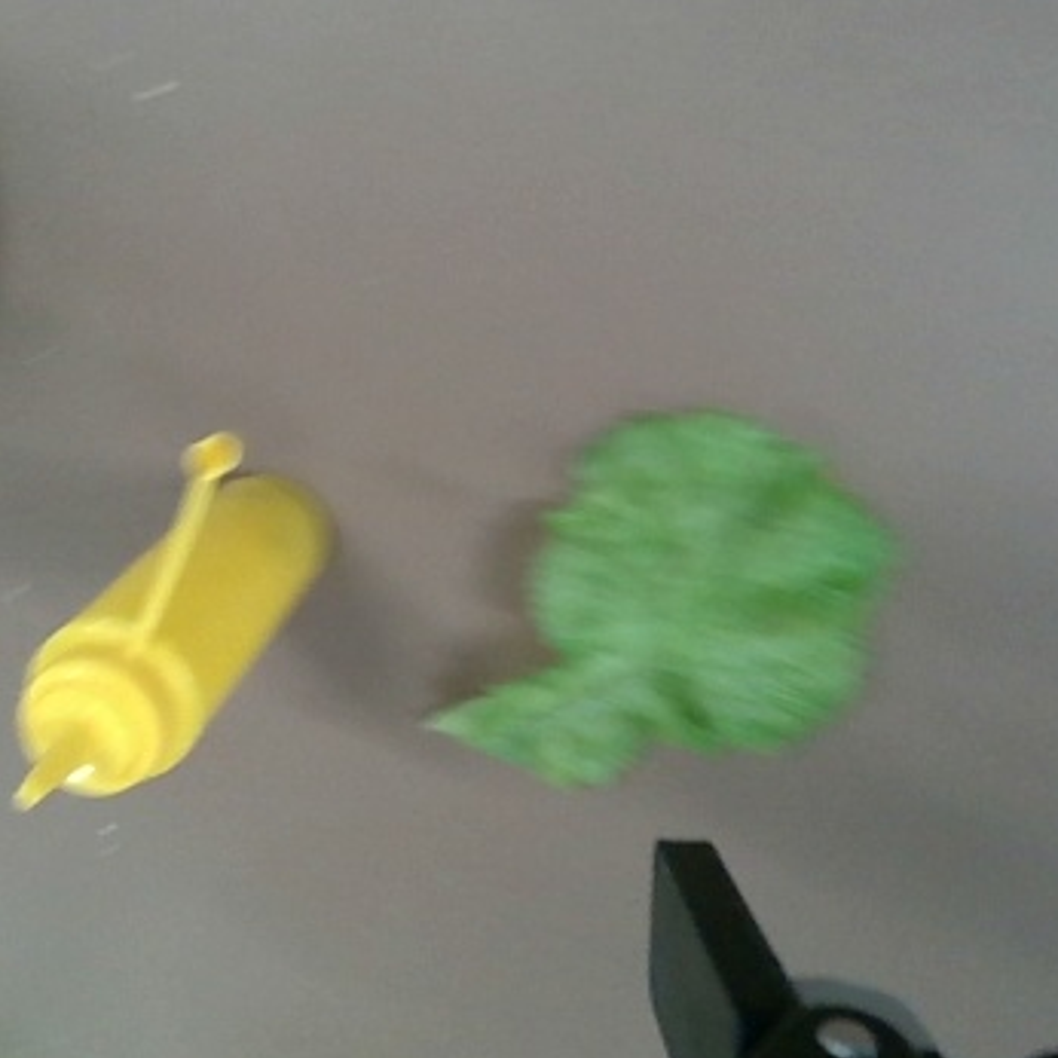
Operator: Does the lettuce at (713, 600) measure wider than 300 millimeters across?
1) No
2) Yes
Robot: 1
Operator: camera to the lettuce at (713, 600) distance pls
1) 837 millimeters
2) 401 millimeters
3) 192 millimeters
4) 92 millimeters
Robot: 2
